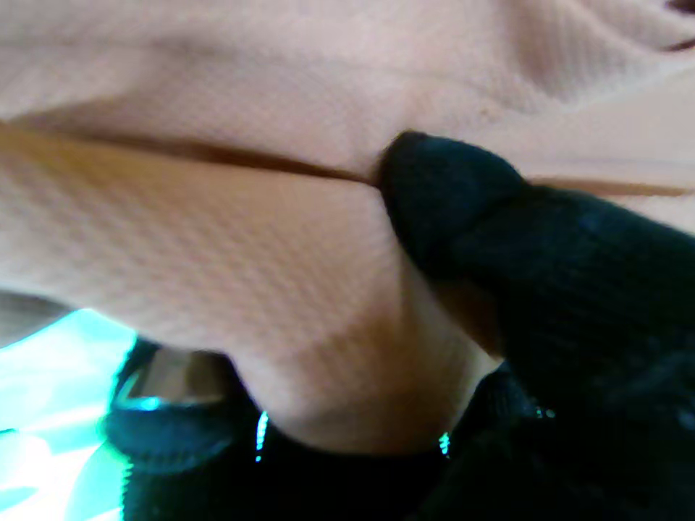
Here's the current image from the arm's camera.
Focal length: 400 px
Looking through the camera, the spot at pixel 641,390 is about 5.0 centimeters away.
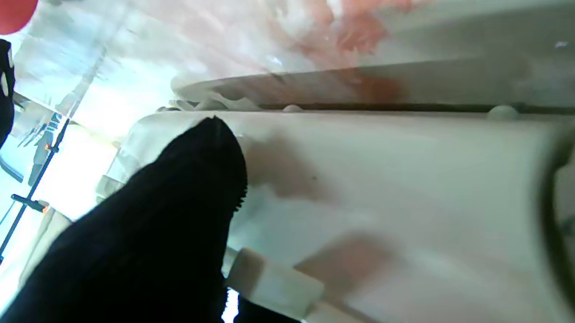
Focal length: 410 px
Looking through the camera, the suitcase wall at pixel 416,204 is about 9.8 centimeters away.
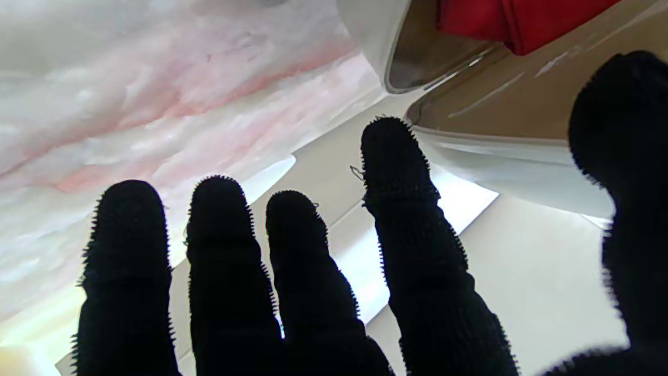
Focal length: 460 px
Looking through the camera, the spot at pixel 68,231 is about 28.9 centimeters away.
